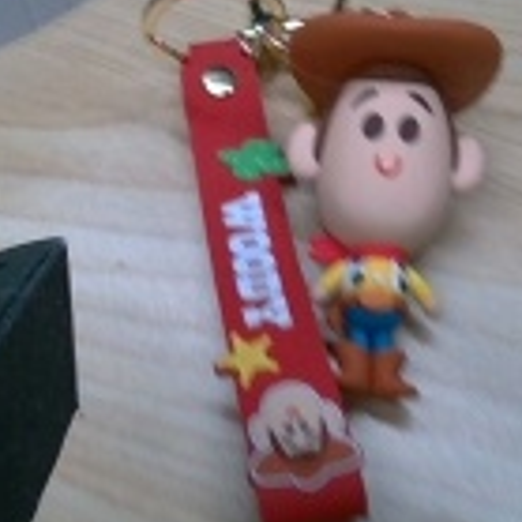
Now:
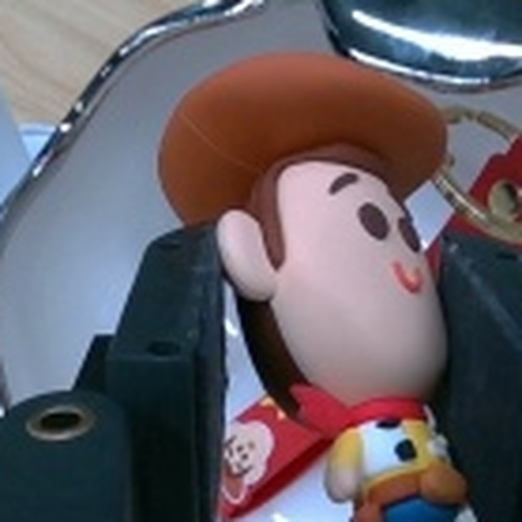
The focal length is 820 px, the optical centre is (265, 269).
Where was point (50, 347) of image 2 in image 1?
out of view
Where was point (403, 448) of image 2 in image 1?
moved
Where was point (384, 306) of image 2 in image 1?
moved
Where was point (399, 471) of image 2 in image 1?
moved
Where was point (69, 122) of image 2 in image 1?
out of view
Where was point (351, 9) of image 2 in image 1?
out of view
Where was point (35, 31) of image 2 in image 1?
out of view
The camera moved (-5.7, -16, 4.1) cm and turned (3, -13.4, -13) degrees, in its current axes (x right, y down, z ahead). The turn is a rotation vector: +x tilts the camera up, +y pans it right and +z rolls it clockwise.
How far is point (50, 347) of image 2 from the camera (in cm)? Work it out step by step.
Same point in image 1: out of view, so can't triangulate
Estimated depth ≈ 15.8 cm
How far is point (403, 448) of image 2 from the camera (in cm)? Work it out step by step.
Same point in image 1: it moved, so can't triangulate
Estimated depth ≈ 8.9 cm
